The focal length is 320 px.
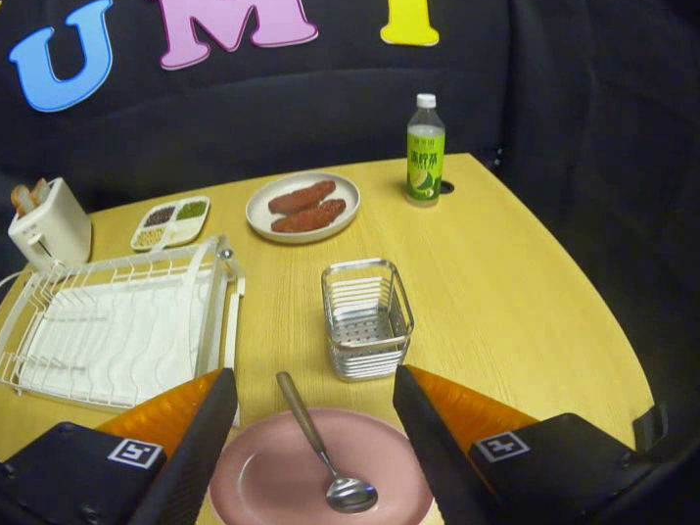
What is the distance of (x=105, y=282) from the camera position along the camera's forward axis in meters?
0.43

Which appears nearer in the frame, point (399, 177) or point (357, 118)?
point (399, 177)

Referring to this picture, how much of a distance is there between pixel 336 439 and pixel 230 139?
0.69m

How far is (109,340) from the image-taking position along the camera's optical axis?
13.55 inches

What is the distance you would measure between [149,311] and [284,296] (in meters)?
0.20

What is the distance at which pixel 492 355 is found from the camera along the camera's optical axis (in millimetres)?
322

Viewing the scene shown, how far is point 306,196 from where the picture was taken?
1.784ft

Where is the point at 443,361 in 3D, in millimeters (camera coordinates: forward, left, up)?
(325, -104, -124)

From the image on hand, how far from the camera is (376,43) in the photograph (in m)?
0.55

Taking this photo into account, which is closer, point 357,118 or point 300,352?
point 300,352

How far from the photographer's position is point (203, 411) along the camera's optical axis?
3.78 inches

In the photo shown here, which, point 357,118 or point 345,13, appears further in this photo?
point 357,118

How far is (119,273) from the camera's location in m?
0.44

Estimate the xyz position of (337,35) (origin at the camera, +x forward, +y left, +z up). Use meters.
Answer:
(0.522, 0.010, 0.556)

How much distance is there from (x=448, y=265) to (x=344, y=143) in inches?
18.46

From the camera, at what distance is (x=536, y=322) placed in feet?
1.13

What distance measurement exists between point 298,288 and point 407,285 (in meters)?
0.14

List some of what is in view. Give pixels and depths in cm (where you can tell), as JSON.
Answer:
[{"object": "white toaster", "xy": [51, 226], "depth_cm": 37.4}, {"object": "pink plate", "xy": [269, 496]}, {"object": "white dish rack", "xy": [113, 334], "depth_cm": 35.3}, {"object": "wire basket", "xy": [367, 318]}, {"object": "green-labelled bottle", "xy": [425, 151], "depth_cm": 45.1}, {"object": "wooden table", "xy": [514, 294], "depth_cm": 38.4}]
